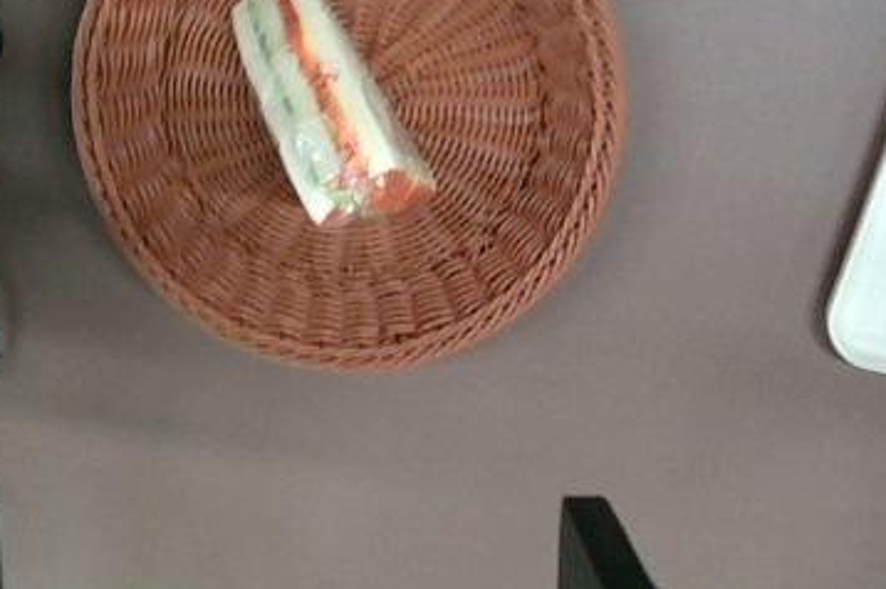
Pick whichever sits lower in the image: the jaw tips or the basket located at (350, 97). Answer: In the image, the jaw tips appear lower than the basket located at (350, 97).
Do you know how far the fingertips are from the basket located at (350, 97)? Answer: About 12.2 in from the basket located at (350, 97).
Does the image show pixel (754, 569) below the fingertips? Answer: Yes.
